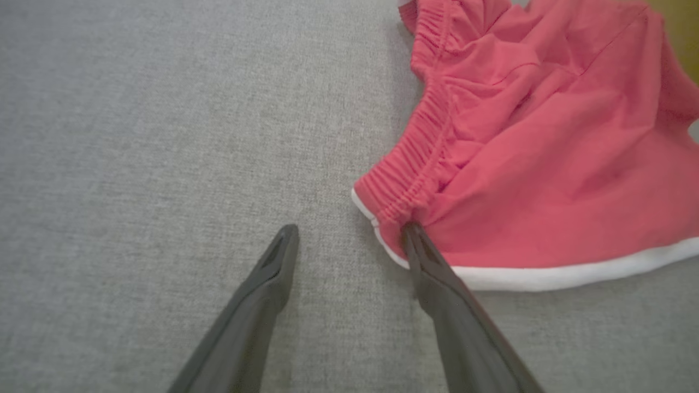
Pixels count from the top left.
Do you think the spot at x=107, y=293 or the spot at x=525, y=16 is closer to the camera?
The spot at x=107, y=293 is the nearer one.
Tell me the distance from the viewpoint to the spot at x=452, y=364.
Looks like 6.6 centimetres.
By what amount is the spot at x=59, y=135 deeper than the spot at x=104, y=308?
2.3 centimetres, approximately.
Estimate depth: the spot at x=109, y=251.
8.9 centimetres, roughly.
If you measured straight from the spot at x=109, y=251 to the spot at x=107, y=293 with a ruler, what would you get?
Around 1.4 centimetres.
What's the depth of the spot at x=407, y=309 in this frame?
It's about 10.0 centimetres away.
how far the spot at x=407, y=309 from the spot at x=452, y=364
Somewhere around 3.4 centimetres.
